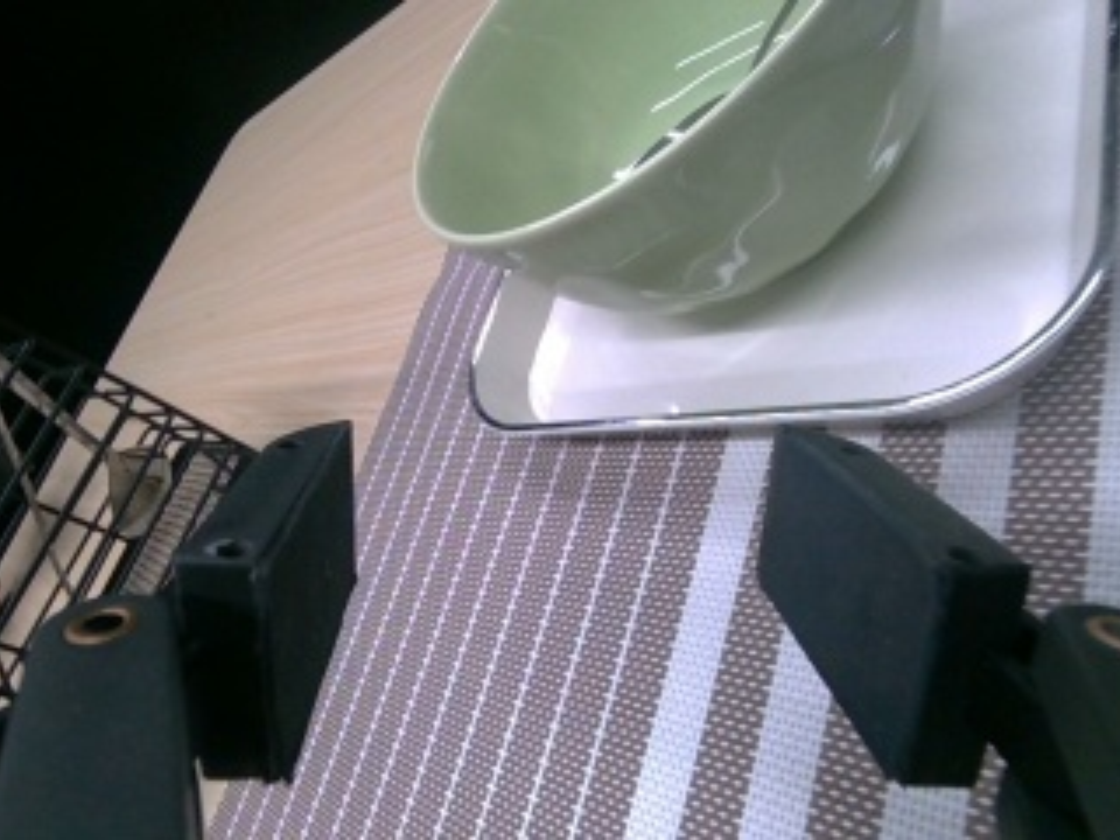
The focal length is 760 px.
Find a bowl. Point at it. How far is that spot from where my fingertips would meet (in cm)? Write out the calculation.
Where the fingertips would meet: at (545, 464), depth ≈ 11.2 cm
Bowl: at (624, 82), depth ≈ 21.5 cm
Ahead = object depth − fingertip depth = 21.5 − 11.2 = 10.3 cm
Right of the fingertips ≈ 3.1 cm
Down from the fingertips ≈ -10.2 cm
Straight-line distance = √(ahead² + right² + down²) = √(10.3² + 3.1² + (-10.2)²) = 14.8 cm
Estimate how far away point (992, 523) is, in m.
0.128
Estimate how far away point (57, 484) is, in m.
0.626
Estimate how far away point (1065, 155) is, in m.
0.146
